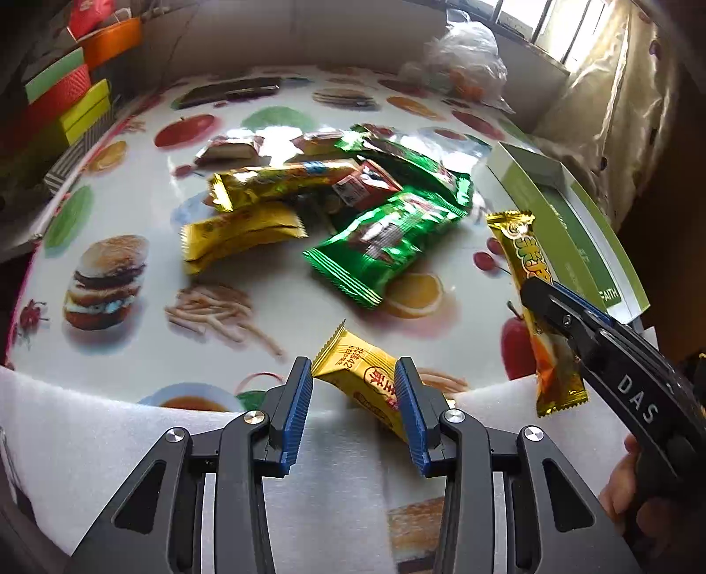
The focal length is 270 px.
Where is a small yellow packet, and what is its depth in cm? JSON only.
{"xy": [354, 365], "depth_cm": 11.5}
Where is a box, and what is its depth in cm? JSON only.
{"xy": [579, 232], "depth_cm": 24.9}
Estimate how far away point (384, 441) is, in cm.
12.5
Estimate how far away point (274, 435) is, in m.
0.071
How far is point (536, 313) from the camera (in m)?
0.120
